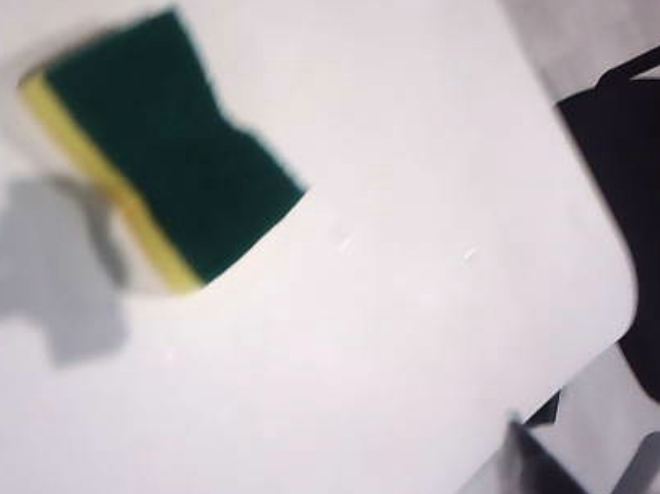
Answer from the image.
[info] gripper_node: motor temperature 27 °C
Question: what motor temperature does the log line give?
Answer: the log gives a motor temperature of 27 °c.

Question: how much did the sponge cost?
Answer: can't tell from the photo

Question: Roughly how long would you say the sponge at [168, 153] is, in meters? Leave out the unit.
Answer: 0.103

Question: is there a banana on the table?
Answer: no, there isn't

Question: the sponge at [168, 153], width
Report lengths in meters. Leave out the unit.
Answer: 0.060

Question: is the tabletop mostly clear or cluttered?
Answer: mostly clear

Question: Report the depth value at the sponge at [168, 153]. Report lengths in meters. Leave out the unit.
Answer: 0.295

